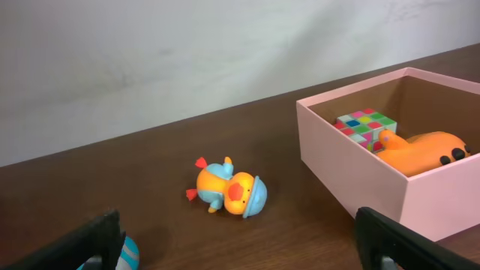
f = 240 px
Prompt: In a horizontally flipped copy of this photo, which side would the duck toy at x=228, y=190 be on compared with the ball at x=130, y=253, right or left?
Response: left

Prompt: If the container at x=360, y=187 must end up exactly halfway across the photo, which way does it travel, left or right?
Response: left

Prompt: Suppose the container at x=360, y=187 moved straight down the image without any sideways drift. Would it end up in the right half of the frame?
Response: yes

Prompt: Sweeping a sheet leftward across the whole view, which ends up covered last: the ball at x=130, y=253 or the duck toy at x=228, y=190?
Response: the ball

